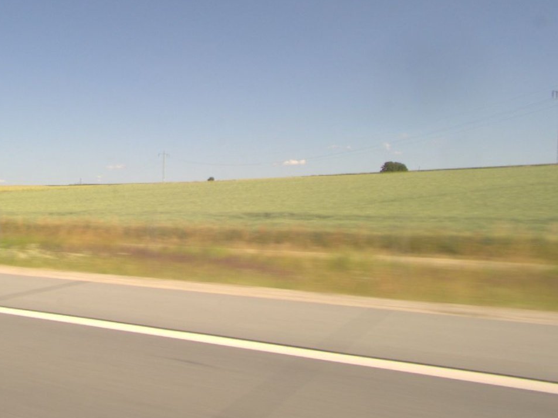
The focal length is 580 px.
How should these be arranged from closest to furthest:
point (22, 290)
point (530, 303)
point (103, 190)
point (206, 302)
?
point (206, 302) → point (22, 290) → point (530, 303) → point (103, 190)

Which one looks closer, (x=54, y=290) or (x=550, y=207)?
(x=54, y=290)

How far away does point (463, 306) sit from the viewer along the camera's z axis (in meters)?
8.92

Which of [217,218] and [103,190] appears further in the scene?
[103,190]

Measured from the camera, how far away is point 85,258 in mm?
13763

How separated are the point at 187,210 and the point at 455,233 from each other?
18.8 meters

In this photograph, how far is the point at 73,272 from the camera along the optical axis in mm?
11013

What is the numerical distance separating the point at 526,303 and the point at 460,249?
13890 millimetres

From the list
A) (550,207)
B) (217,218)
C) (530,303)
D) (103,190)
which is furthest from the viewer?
(103,190)

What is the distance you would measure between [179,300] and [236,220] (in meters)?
22.5

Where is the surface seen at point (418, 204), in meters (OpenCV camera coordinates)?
(9.37, -0.35, 42.58)

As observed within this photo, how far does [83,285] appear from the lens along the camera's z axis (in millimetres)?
9353

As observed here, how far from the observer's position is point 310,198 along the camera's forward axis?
5149 centimetres

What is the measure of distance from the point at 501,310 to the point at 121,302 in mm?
5167

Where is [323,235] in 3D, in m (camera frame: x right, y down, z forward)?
(1.75, 1.06, 25.13)

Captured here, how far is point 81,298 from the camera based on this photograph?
26.6ft

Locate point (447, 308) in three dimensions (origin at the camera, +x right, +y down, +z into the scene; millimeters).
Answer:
(2185, 1267, 8268)

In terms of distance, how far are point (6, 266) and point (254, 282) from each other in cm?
550

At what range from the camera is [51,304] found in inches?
301

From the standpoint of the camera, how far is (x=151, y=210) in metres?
39.2

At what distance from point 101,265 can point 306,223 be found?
16.7 meters

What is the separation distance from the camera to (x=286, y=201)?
47.0 metres

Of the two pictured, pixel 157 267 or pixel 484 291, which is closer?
pixel 484 291
